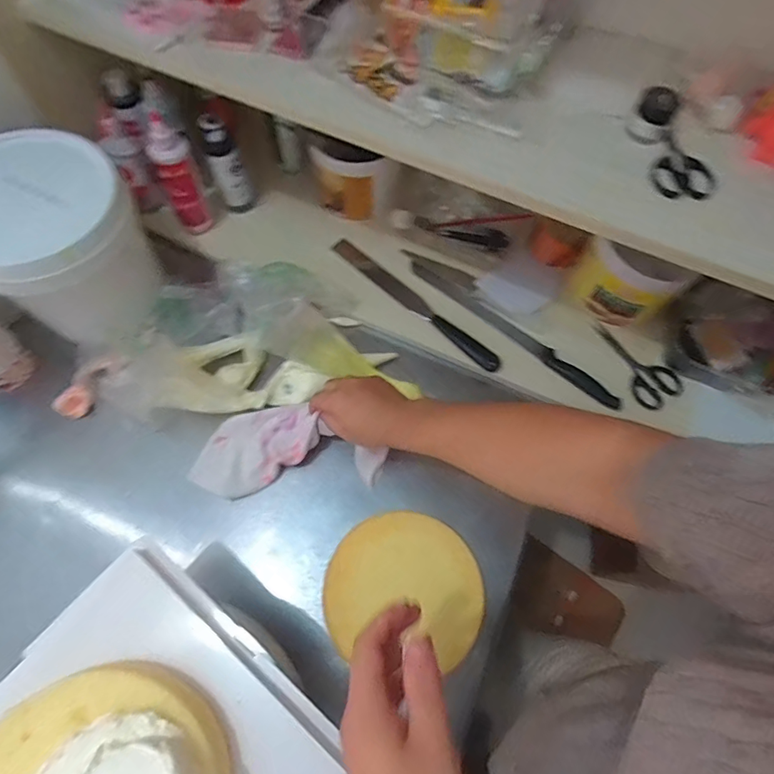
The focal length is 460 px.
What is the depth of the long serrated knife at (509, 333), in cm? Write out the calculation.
Opposite edges: (411, 260), (621, 409)
Actual size parallel to the image plane ≈ 37.7 cm
Size in the image = √((621 − 411)² + (409 − 260)²) = 257 px
Depth = focal length × actual size / size in the image = 460 × 37.7 / 257 = 67.5 cm
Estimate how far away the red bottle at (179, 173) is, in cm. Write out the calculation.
Opposite edges: (152, 112), (205, 232)
Actual size parallel to the image plane ≈ 18.5 cm
Size in the image = √((205 − 152)² + (232 − 112)²) = 131 px
Depth = focal length × actual size / size in the image = 460 × 18.5 / 131 = 65.0 cm
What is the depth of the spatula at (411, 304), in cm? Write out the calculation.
Opposite edges: (336, 243), (499, 369)
Actual size parallel to the image plane ≈ 31.0 cm
Size in the image = √((499 − 336)² + (369 − 243)²) = 206 px
Depth = focal length × actual size / size in the image = 460 × 31.0 / 206 = 69.2 cm
